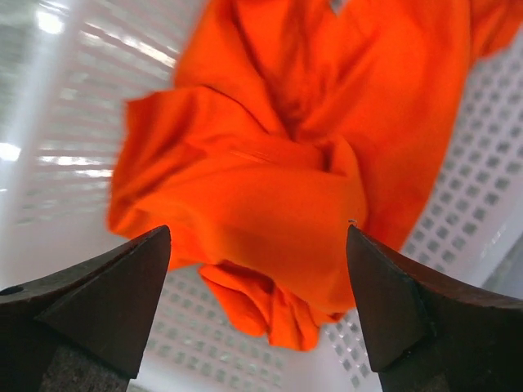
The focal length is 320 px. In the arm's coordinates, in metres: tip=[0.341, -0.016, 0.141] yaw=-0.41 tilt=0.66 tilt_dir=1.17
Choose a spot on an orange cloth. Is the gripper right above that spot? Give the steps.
Orange cloth: at (306, 118)
Going straight down, the gripper lands at: (260, 212)
Error right in the image ≈ 0.031 m
Error up in the image ≈ 0.054 m
Image right, in the arm's axes = (cos(yaw), sin(yaw)) = (cos(-0.41), sin(-0.41)) = (0.917, -0.399)
Image up, in the arm's axes = (-sin(yaw), cos(yaw)) = (0.399, 0.917)
Move = error right × image right + error up × image up = 0.031 × (0.917, -0.399) + 0.054 × (0.399, 0.917) = (0.050, 0.037) m
Target = tip + move = (0.341, -0.016) + (0.050, 0.037) = (0.391, 0.021) m
Length of the move = √(0.050² + 0.037²) = 0.062 m
Lined up (within 0.02 m)? 0.062 ≥ 0.02, so no
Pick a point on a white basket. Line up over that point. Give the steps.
White basket: at (99, 53)
Going straight down, the gripper lands at: (260, 212)
Error right in the image ≈ -0.127 m
Error up in the image ≈ 0.105 m
Image right, in the arm's axes = (cos(yaw), sin(yaw)) = (cos(-0.41), sin(-0.41)) = (0.917, -0.399)
Image up, in the arm's axes = (-sin(yaw), cos(yaw)) = (0.399, 0.917)
Move = error right × image right + error up × image up = -0.127 × (0.917, -0.399) + 0.105 × (0.399, 0.917) = (-0.075, 0.147) m
Target = tip + move = (0.341, -0.016) + (-0.075, 0.147) = (0.266, 0.131) m
Length of the move = √((-0.075)² + 0.147²) = 0.165 m
Lined up before moving (within 0.02 m)? 0.165 ≥ 0.02, so no
